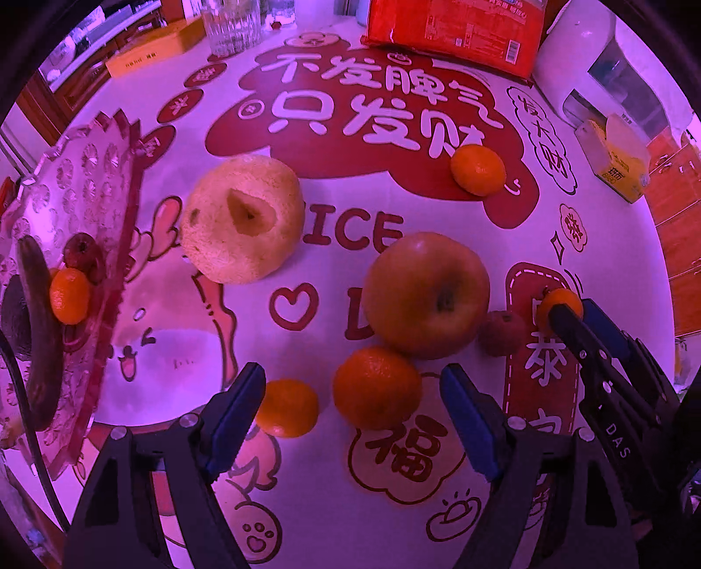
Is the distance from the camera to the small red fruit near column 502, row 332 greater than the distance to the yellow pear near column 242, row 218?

Yes

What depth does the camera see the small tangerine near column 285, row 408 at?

Roughly 122 mm

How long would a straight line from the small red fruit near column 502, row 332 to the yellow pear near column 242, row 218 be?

Roughly 158 mm

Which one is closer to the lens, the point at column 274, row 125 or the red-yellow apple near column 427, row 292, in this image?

The red-yellow apple near column 427, row 292

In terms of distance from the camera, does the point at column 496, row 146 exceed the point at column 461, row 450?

Yes

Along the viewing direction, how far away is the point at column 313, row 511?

Roughly 130 mm

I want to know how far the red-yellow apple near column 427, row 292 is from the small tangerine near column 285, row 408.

Roughly 86 mm

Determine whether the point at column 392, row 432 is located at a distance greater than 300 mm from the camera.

No

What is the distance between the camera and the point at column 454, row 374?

Roughly 101 mm

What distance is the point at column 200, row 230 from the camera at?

Roughly 107 mm

